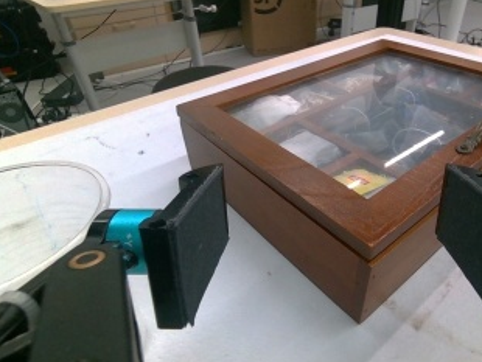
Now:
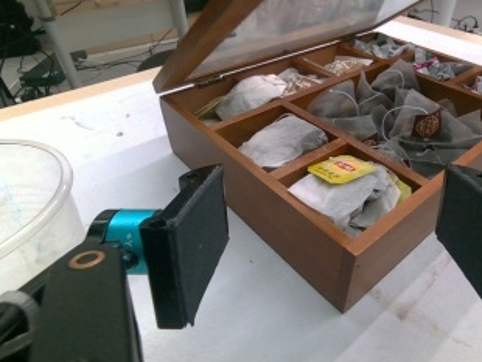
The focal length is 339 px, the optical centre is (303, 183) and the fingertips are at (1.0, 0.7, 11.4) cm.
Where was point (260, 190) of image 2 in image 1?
[276, 203]
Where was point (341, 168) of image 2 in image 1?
[355, 182]
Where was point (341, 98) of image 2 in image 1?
[353, 114]
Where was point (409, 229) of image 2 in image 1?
[422, 240]
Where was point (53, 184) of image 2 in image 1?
[92, 201]
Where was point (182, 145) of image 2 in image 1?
[201, 161]
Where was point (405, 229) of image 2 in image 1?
[417, 240]
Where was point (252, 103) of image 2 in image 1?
[268, 120]
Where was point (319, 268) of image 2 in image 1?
[335, 278]
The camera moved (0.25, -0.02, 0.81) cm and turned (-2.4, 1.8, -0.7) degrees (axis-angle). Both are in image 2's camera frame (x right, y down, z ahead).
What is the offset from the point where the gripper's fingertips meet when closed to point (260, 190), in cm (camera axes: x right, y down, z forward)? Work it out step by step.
Same point in image 1: (276, 203)
Lens distortion: small
With the camera's turn undone = (276, 203) rotated by (2.4, -1.8, 0.7) degrees = (265, 188)
Disparity in x = 265 - 260 = 5 px, too small to triangulate
Depth ≈ 18.6 cm
Right of the camera = (x - centre x) × depth / focal length = (260 - 303) × 18.6 / 339 = -2.4 cm
Down from the camera = (y - centre y) × depth / focal length = (190 - 183) × 18.6 / 339 = 0.4 cm
Offset = (right, down, depth) - fingertips = (-2.4, 0.4, 18.6) - (1.0, 0.7, 11.4) = (-3.4, -0.3, 7.2) cm
Would closing now pinch that exact spot? no
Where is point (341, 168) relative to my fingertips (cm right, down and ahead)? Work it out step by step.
Same point in image 1: (355, 182)
Lens distortion: small
With the camera's turn undone = (355, 182) rotated by (2.4, -1.8, 0.7) degrees = (344, 168)
Disparity in x = 344 - 341 = 3 px, too small to triangulate
Depth ≈ 19.0 cm
Right of the camera = (x - centre x) × depth / focal length = (341 - 303) × 19.0 / 339 = 2.1 cm
Down from the camera = (y - centre y) × depth / focal length = (168 - 183) × 19.0 / 339 = -0.8 cm
Offset = (right, down, depth) - fingertips = (2.1, -0.8, 19.0) - (1.0, 0.7, 11.4) = (1.1, -1.5, 7.6) cm
Would closing now pinch that exact spot? no
